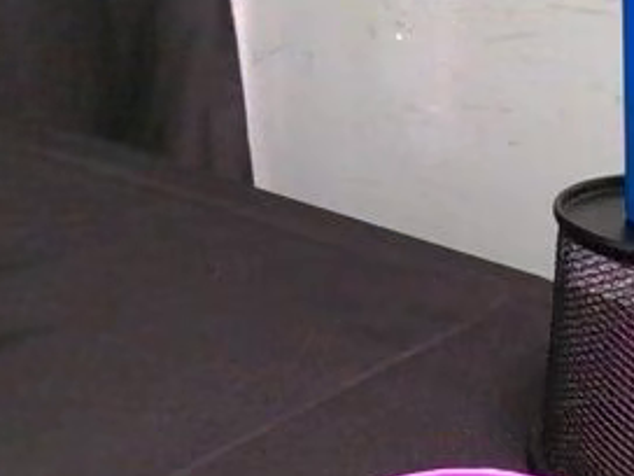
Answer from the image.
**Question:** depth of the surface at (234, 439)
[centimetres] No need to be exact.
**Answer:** 35 centimetres, roughly.

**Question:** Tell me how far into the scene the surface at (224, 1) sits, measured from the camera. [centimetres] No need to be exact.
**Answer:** 104 centimetres from the camera.

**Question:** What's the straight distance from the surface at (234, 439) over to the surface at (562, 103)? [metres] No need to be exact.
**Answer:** It's about 0.54 metres.

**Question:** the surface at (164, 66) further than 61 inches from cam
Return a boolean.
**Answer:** false

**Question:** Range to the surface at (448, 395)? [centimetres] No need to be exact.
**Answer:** 38 centimetres.

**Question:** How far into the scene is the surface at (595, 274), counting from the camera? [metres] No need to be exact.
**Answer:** It's roughly 0.28 metres from the lens.

